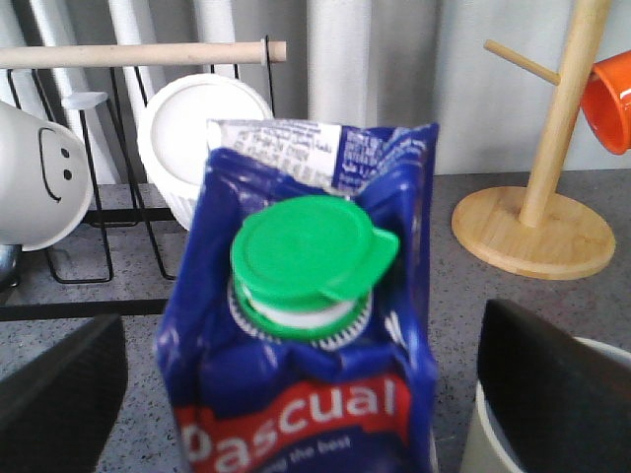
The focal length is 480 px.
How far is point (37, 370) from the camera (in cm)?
7.5
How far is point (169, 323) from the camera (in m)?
0.084
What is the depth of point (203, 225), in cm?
10.0
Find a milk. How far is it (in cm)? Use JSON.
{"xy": [296, 394], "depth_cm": 8.3}
